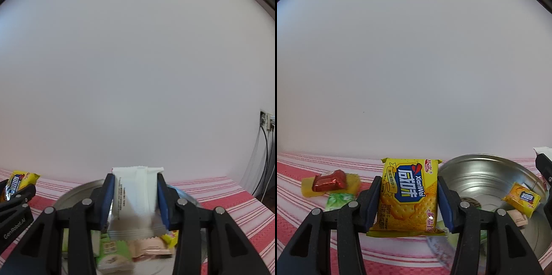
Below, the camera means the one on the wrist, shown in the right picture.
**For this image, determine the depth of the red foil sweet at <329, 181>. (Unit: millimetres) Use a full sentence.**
The red foil sweet at <329, 181> is at a depth of 193mm.

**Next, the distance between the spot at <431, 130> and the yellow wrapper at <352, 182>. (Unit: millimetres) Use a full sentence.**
The distance from the spot at <431, 130> to the yellow wrapper at <352, 182> is 229mm.

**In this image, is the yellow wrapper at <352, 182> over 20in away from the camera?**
No.

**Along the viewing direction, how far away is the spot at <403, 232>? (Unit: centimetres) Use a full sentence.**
From the lens, the spot at <403, 232> is about 8.2cm away.

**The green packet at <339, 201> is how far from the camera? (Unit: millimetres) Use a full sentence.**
Relative to the camera, the green packet at <339, 201> sits at a depth of 174mm.

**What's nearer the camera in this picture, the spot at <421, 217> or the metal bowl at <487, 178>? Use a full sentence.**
Of the spot at <421, 217> and the metal bowl at <487, 178>, the shallower in depth is the spot at <421, 217>.

